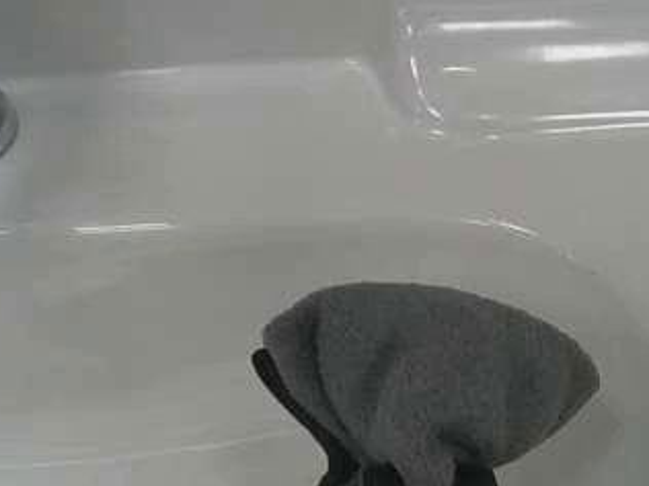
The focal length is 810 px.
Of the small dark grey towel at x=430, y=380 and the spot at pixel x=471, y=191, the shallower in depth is the small dark grey towel at x=430, y=380.
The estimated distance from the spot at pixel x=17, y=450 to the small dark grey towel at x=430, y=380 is twenty-six centimetres.
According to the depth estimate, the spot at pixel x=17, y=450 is thirty-seven centimetres from the camera.
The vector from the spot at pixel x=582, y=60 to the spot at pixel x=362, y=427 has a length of twenty-two centimetres.
